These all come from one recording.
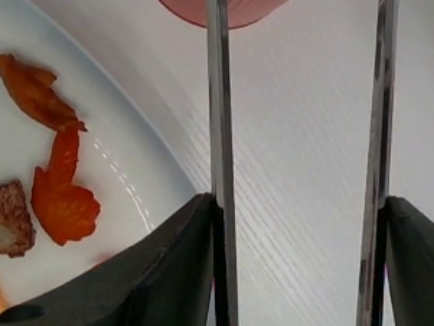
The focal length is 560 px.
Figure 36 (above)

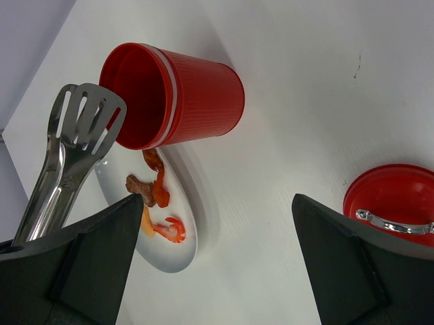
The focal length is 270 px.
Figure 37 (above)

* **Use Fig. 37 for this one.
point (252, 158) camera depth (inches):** 14.5
